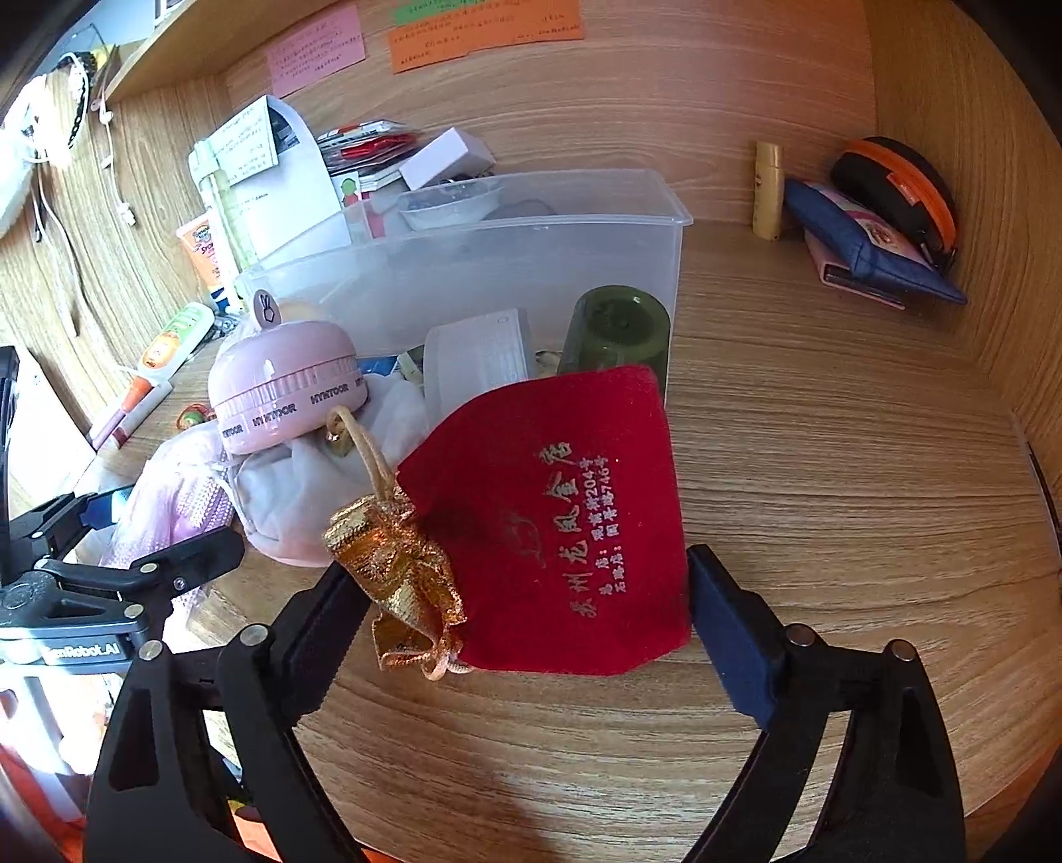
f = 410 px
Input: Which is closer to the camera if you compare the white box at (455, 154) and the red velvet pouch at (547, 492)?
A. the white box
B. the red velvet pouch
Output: B.
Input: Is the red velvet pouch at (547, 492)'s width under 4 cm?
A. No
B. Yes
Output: A.
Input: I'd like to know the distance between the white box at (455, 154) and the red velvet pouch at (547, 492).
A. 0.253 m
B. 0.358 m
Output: B.
